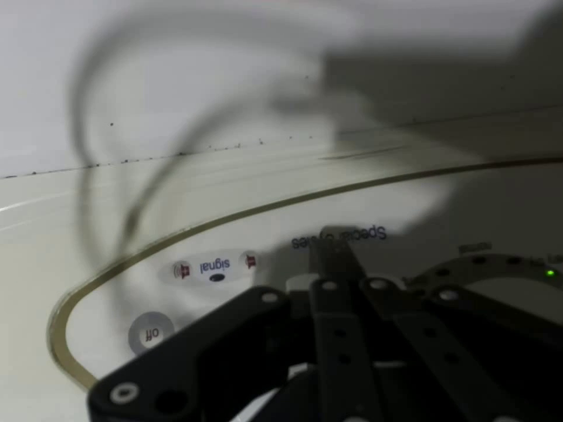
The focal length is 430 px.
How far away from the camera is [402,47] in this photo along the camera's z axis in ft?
0.594

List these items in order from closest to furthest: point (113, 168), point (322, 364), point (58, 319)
point (322, 364) → point (58, 319) → point (113, 168)

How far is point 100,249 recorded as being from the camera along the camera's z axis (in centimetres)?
18.0

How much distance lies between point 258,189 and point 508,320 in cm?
11.4

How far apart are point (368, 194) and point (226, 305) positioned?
0.340 feet

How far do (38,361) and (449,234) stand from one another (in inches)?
7.03

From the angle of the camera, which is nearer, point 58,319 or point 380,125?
point 58,319

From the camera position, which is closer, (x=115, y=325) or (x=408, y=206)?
(x=115, y=325)

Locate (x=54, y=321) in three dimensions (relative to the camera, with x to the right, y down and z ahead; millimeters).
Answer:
(-92, 45, 169)

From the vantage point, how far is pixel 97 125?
0.180 meters

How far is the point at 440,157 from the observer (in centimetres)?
20.7

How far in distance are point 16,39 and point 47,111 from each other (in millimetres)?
30

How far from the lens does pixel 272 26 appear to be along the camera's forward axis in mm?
164

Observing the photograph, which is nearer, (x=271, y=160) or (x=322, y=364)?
(x=322, y=364)

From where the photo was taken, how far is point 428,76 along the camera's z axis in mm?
194

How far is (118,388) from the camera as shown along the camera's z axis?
0.085 meters

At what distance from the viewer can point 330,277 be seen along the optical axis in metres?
0.133

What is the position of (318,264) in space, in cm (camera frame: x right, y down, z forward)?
(1.3, 1.8, 15.0)

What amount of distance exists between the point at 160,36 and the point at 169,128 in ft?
0.135

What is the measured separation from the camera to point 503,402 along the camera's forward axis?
7.6cm

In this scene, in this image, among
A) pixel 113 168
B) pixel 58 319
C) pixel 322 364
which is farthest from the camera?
pixel 113 168

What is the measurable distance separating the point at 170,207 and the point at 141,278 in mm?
34

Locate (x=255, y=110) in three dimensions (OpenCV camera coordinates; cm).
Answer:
(-1.2, -4.4, 18.9)
